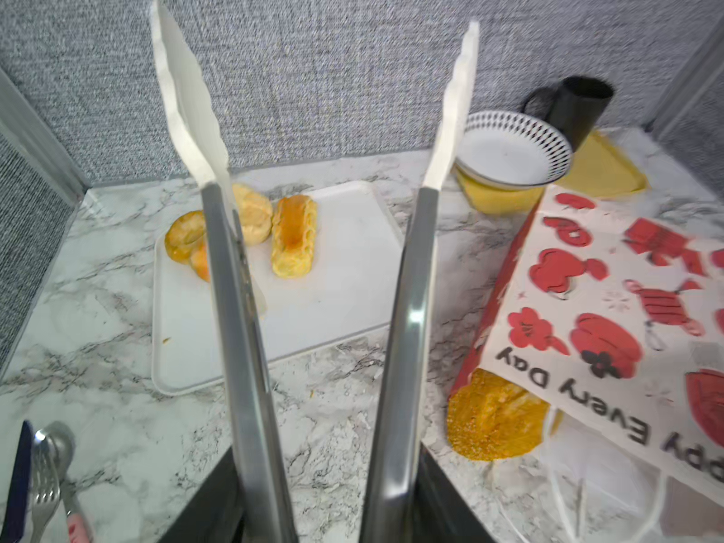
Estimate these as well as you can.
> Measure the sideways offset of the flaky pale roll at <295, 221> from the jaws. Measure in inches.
left: 1.5 in
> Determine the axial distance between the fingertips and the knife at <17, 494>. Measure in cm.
12.1 cm
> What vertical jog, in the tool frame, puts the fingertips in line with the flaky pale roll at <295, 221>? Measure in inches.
down: 1.7 in
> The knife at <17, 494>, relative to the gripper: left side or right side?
left
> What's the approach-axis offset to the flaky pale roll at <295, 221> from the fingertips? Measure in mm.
365 mm
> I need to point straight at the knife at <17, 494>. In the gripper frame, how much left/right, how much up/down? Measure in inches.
left: 12.3 in, down: 9.4 in
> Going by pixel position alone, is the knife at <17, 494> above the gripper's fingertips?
no
